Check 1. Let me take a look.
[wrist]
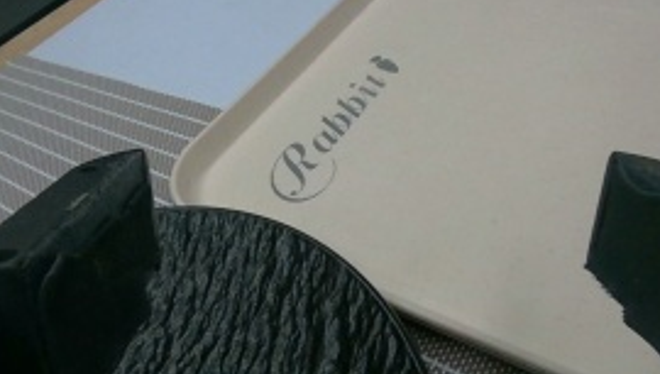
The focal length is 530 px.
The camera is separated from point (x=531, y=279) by seventeen centimetres.
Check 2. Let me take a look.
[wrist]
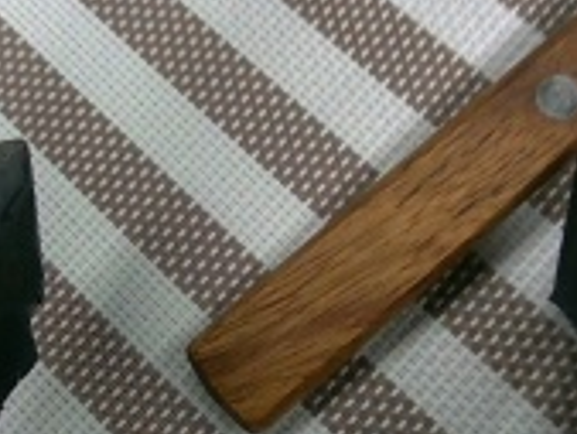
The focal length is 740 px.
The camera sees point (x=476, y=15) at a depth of twelve centimetres.
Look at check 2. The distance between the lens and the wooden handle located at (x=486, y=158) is eleven centimetres.
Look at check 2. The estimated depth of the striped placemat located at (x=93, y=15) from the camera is twelve centimetres.
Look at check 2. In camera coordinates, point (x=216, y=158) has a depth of twelve centimetres.
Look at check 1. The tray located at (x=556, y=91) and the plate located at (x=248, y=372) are seventeen centimetres apart.
